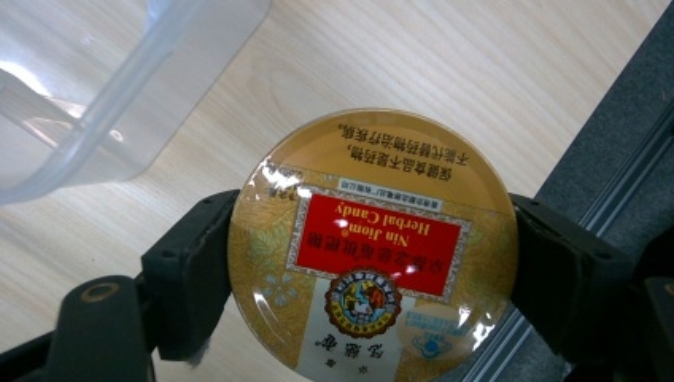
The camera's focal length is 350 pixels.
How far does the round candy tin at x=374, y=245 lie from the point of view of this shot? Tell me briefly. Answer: 7.1 cm, roughly.
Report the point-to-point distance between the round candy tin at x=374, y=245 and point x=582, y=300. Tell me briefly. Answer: Straight line: 3.9 cm.
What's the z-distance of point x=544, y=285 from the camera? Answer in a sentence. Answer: I'd say 7.1 cm.
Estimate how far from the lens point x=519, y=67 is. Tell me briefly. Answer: Approximately 25.7 cm.
